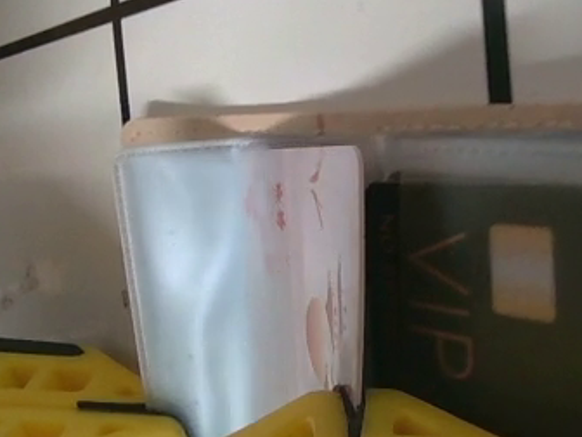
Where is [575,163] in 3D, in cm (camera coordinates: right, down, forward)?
(3.7, -0.7, 8.6)

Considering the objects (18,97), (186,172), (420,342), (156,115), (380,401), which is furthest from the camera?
(18,97)

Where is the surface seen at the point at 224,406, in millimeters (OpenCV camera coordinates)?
(-12, 35, 130)

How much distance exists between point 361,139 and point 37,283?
13.9cm

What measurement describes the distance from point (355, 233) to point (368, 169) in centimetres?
2.1

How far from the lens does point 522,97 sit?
94 millimetres

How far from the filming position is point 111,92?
17.0cm

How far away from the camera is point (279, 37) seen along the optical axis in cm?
12.6

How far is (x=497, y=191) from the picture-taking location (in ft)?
0.310

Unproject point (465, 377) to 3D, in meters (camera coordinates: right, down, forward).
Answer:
(0.026, 0.024, 0.102)

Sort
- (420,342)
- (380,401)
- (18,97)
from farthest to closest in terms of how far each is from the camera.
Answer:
(18,97) > (420,342) > (380,401)

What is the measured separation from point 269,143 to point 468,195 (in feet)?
0.111

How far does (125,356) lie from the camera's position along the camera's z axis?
0.182 metres

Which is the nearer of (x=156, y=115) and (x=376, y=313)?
(x=376, y=313)

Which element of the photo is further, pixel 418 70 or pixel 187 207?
pixel 187 207

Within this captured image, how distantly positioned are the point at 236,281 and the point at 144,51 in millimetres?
65

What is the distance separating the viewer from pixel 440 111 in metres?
0.103

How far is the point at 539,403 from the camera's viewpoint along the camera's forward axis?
9.4 centimetres

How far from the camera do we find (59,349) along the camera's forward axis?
0.570ft

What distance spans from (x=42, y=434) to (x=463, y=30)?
0.113 m

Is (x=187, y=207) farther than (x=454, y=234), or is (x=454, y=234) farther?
(x=187, y=207)

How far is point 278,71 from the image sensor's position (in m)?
0.128

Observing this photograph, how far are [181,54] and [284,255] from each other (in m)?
0.060
